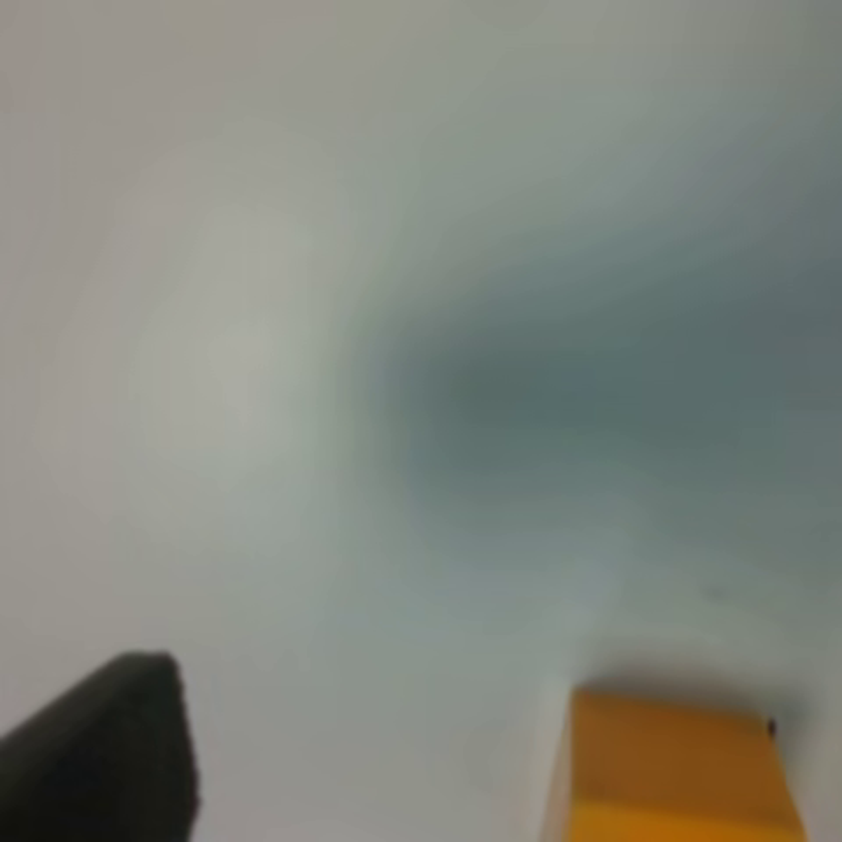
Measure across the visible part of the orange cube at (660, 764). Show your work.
Real size ≈ 4.0 cm
Endpoints: (570, 764), (783, 764)
Apparent size = 783 - 570 = 213 px
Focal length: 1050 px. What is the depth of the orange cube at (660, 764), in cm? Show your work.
Distance from the camera = focal length · real size / apparent size = 1050 · 4.0 / 213 = 19.7 cm
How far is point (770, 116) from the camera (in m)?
0.177
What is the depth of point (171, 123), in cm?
18.0
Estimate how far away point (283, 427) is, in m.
0.191
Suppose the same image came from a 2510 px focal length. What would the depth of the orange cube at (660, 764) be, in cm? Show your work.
Distance from the camera = focal length · real size / apparent size = 2510 · 4.0 / 213 = 47.1 cm
